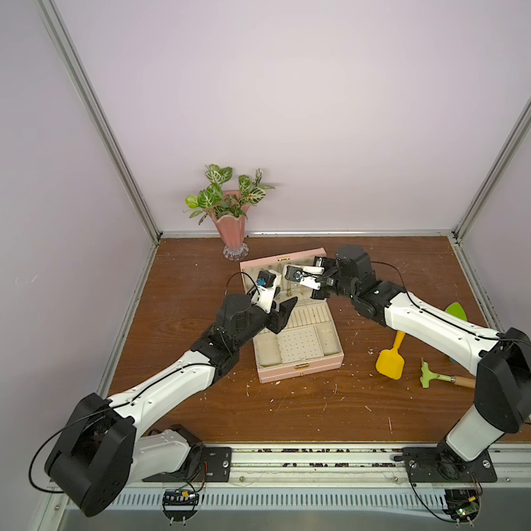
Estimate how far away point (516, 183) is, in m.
0.962
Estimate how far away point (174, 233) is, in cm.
128.2
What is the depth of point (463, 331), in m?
0.503
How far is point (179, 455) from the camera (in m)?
0.622
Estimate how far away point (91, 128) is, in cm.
90.4
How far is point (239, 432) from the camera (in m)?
0.801
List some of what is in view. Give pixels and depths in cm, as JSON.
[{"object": "potted plant pink vase", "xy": [228, 209], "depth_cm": 103.4}, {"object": "green toy rake", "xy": [427, 375], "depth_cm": 88.8}, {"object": "aluminium front rail", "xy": [259, 463], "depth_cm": 76.9}]
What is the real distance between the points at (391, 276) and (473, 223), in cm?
39.0
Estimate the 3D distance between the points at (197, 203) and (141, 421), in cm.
61.7
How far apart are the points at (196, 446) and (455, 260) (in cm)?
101.3
